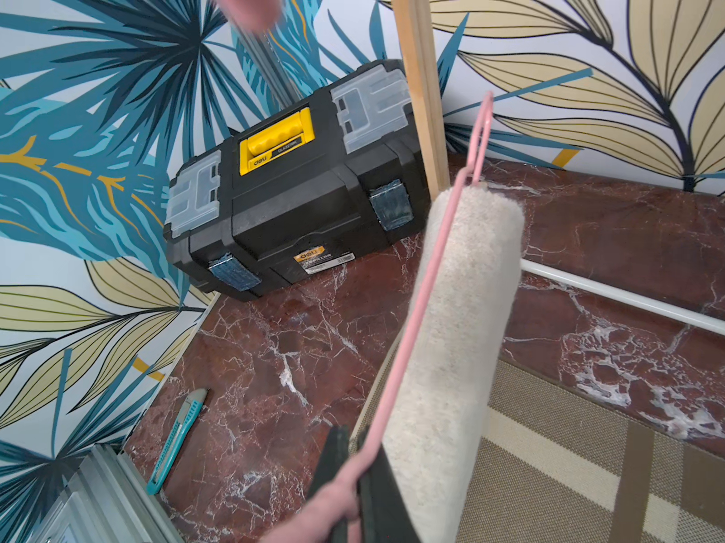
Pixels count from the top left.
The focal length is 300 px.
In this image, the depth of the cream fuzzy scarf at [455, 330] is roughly 178 mm.
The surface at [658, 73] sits 334 mm from the camera.
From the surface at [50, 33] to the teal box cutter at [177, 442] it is 555 mm.
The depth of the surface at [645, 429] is 327 mm.
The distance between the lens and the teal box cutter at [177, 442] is 489 mm.
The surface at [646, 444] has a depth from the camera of 322 mm.
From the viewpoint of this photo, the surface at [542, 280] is 421 mm away.
